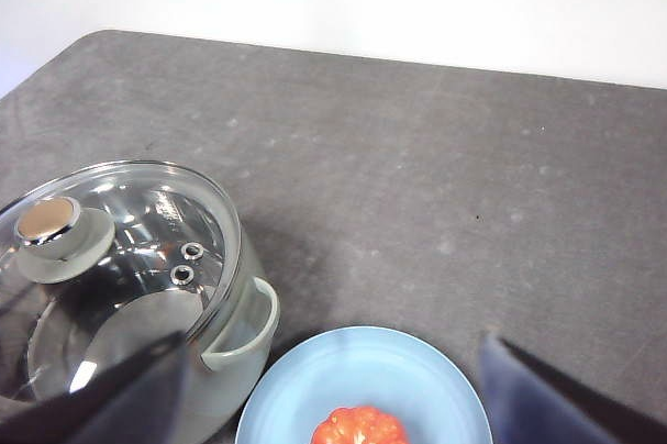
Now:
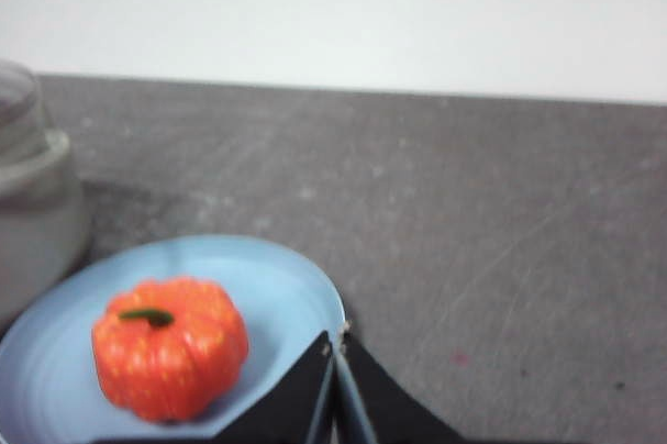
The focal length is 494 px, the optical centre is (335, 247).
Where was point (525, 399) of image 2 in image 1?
out of view
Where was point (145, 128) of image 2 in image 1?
[286, 136]
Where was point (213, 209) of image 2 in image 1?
[363, 265]
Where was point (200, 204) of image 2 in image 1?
[351, 259]
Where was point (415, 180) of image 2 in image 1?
[556, 236]
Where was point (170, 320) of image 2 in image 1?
out of view
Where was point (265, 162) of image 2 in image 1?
[404, 196]
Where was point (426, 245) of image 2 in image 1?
[564, 334]
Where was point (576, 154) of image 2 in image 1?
out of view
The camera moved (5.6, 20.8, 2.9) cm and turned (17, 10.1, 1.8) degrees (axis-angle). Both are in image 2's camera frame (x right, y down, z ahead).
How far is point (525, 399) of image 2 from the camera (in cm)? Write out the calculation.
In image 1: out of view, so can't triangulate
Depth: about 28.1 cm
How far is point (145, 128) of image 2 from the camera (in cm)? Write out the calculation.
In image 1: (286, 136)
Lens distortion: small
With the camera's turn undone = (286, 136) rotated by (-17, -10.1, -1.8) degrees = (196, 287)
Shift in y = 287 - 128 = 159 px
Pixels from centre = 287 - 247 = 40 px
Depth = (focal length * move down - pixels from centre * move ahead) / shift = (494 * 20.8 - 40 * 2.9) / 159 = (10275.2 - 116) / 159 = 10159.2 / 159 = 63.9 cm
